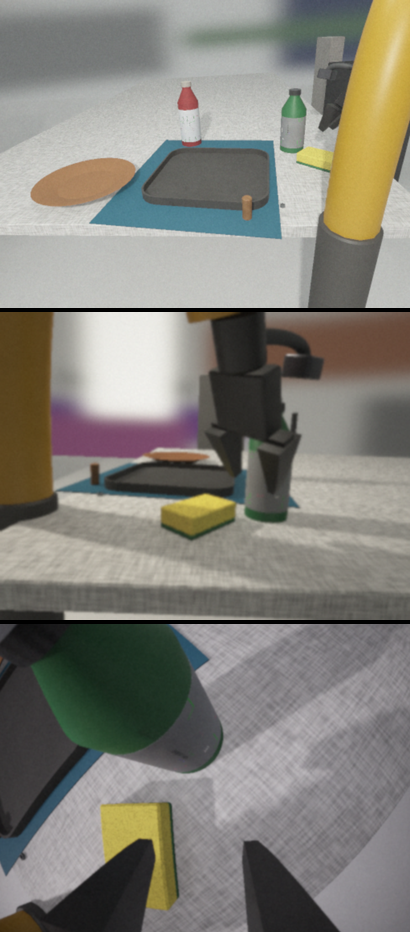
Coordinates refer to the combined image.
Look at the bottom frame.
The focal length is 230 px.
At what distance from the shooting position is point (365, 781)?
6.20 inches

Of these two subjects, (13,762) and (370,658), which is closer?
(370,658)

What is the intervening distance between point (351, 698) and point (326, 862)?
0.14m

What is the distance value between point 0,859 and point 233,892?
37.2 cm

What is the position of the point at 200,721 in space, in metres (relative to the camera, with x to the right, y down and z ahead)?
(-0.003, -0.029, 0.115)

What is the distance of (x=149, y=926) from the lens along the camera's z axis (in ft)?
0.62

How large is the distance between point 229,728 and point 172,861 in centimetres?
12.0

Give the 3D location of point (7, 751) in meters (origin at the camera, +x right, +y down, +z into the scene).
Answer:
(-0.301, -0.036, 0.252)

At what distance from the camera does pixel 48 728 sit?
23.0 cm

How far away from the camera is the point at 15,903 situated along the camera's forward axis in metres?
1.06

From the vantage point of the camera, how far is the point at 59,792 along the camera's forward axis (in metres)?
0.22

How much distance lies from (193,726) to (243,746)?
0.272 feet

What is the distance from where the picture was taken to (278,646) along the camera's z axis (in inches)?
7.13

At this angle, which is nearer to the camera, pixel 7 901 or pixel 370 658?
pixel 370 658

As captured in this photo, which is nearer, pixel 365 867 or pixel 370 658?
pixel 370 658

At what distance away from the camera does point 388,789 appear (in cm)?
15.2

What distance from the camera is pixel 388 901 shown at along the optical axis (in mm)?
617

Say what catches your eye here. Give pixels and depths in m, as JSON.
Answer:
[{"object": "bottle", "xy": [109, 674], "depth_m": 0.059}, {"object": "sponge", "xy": [145, 825], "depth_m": 0.167}, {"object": "tray", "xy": [21, 750], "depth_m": 0.242}]
